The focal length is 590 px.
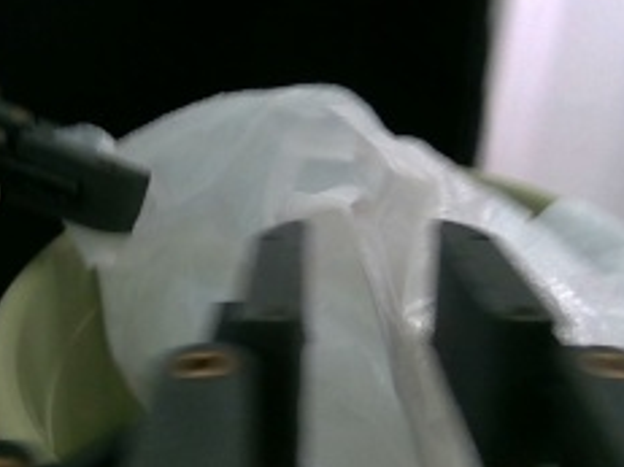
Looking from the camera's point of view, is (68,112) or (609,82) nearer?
(68,112)

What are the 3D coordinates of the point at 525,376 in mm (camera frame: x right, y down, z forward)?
(27, 18, 75)

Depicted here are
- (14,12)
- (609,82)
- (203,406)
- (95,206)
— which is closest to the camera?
(203,406)

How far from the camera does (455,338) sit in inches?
3.47

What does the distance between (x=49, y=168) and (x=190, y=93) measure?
3.826 ft

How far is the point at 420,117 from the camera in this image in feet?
5.028

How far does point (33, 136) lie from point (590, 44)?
1.747m

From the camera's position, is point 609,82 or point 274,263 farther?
point 609,82

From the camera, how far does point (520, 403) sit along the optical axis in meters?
0.075

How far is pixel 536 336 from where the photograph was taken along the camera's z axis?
73 mm

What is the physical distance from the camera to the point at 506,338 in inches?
2.91

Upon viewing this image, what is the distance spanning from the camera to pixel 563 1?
5.309 ft

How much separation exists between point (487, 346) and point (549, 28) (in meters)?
1.819

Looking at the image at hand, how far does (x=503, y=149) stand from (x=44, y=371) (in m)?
1.848

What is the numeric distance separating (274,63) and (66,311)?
4.232ft

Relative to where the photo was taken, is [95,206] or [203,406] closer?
[203,406]

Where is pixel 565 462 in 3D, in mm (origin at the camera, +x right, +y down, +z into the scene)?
(29, 27, 67)

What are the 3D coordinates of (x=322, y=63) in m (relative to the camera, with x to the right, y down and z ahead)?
(0.028, -0.435, 1.504)

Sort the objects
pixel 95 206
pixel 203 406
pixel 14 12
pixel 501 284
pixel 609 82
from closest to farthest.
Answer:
1. pixel 203 406
2. pixel 501 284
3. pixel 95 206
4. pixel 14 12
5. pixel 609 82

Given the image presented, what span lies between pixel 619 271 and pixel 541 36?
1.686 metres

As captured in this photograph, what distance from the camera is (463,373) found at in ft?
0.280

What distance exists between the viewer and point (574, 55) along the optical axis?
1.652 m

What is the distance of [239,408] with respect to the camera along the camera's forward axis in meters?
0.061
